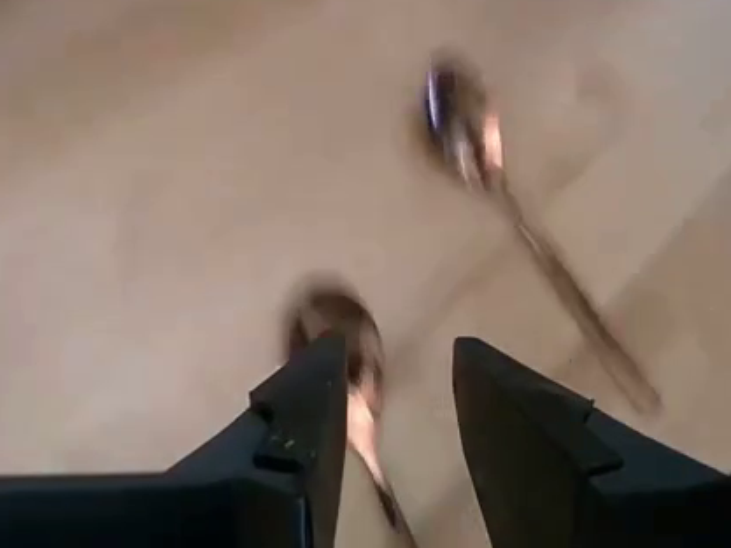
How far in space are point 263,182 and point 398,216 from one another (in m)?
0.05

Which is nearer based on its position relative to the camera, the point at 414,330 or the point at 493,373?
the point at 493,373

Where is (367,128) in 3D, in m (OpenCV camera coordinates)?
(0.001, -0.060, 0.233)

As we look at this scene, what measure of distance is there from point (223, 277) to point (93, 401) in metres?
0.06

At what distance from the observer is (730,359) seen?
9.06 inches

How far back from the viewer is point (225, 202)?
214 mm

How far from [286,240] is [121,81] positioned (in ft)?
0.31

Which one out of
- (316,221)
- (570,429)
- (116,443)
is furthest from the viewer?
(316,221)

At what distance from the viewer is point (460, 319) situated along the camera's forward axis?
216mm

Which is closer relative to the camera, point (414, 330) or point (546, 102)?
point (414, 330)

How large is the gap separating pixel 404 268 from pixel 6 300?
14.1 cm

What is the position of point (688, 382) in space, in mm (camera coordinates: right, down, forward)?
(126, 42, 224)

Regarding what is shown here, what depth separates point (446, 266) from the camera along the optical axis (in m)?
0.22

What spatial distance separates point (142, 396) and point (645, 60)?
0.866ft

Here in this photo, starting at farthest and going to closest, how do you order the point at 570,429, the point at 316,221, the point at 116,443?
the point at 316,221 > the point at 116,443 > the point at 570,429

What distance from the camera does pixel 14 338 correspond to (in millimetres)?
187

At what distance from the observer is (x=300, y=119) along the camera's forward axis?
0.23 metres

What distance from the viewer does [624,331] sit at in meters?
0.23

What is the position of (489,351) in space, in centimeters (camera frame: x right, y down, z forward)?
(2.1, 1.3, 9.8)

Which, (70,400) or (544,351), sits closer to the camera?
(70,400)

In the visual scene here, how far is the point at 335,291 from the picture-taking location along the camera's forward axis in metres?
0.21

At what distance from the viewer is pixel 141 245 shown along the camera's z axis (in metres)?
0.20

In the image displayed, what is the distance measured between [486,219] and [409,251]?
0.117 ft
